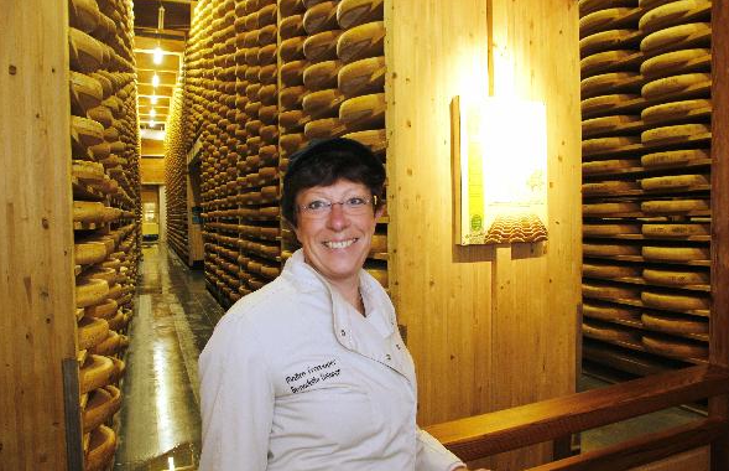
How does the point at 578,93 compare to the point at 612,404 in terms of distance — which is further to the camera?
the point at 578,93

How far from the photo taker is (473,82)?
9.79 ft

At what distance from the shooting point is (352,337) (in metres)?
1.23

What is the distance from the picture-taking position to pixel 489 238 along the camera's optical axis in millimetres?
2935

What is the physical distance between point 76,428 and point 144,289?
9.36 metres

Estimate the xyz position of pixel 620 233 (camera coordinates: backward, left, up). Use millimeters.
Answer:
(-5222, -2468, 18)

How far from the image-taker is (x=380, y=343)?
1302 mm

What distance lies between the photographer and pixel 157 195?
109 feet

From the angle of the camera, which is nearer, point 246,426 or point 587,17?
point 246,426

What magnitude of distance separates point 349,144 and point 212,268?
8.75 m

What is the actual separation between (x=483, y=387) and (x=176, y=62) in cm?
1441

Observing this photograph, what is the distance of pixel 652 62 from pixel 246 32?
14.1 ft

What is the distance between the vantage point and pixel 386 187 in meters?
2.98

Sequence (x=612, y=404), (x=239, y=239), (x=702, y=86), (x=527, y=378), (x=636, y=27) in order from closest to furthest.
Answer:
1. (x=612, y=404)
2. (x=527, y=378)
3. (x=702, y=86)
4. (x=636, y=27)
5. (x=239, y=239)

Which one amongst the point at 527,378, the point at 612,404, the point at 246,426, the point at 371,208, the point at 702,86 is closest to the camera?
the point at 246,426

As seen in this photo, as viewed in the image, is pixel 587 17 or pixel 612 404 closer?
pixel 612 404

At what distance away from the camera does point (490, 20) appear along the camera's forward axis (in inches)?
119

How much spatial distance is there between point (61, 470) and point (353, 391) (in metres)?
1.84

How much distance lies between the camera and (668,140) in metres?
4.60

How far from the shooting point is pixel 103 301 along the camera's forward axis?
3.20 metres

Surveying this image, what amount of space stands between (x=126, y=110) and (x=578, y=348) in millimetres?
5423

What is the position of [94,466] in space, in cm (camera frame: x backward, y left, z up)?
(-260, 129, -111)

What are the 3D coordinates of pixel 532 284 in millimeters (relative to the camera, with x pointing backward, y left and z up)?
(-3192, -991, -288)
